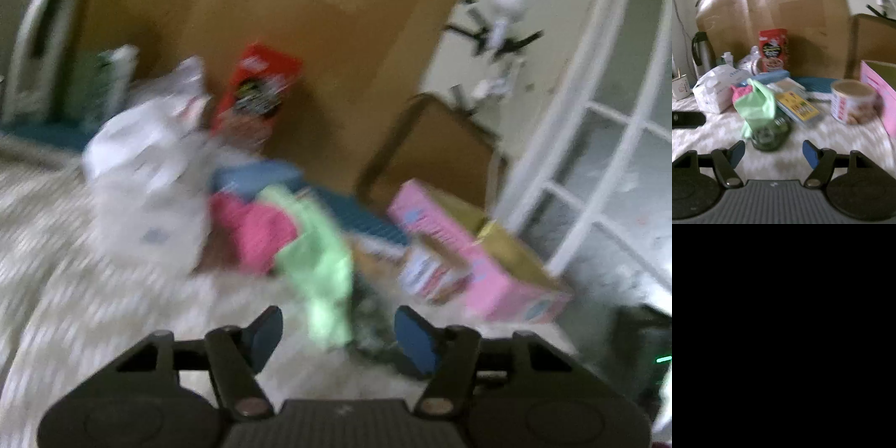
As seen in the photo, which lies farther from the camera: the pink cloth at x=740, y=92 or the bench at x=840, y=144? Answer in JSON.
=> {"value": "pink cloth"}
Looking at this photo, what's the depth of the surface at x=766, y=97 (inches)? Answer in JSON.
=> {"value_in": 10}
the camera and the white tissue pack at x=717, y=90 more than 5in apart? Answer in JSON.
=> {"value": true}
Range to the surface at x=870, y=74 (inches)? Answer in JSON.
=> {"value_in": 11}
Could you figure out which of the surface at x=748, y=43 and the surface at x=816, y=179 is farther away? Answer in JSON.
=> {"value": "surface at x=748, y=43"}
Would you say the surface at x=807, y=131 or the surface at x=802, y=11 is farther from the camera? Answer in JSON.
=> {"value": "surface at x=802, y=11"}
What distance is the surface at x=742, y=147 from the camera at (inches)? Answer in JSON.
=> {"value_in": 4}
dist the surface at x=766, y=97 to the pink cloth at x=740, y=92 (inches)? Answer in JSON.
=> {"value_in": 3}
